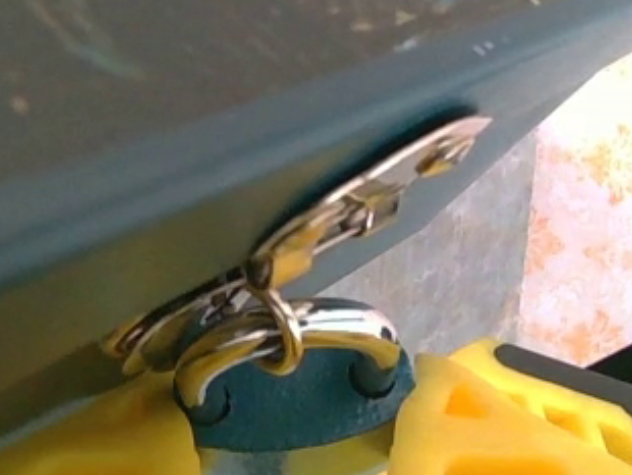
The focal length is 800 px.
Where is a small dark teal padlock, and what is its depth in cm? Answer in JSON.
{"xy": [306, 431], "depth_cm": 7.7}
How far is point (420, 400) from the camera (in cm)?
8.0
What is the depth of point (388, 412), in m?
0.081
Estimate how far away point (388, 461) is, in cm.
7.7
